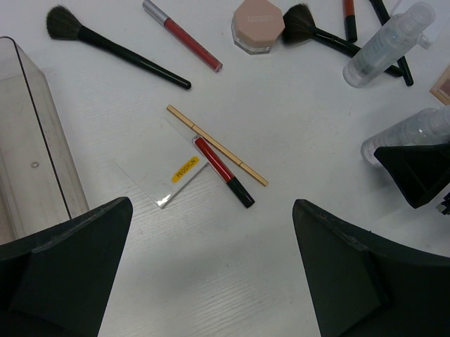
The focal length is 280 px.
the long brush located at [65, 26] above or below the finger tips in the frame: Above
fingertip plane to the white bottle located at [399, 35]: 21 centimeters
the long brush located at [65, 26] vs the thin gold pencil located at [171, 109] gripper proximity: The thin gold pencil
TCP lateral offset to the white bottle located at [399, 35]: Right by 19 centimeters
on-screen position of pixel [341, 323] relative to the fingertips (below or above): Below
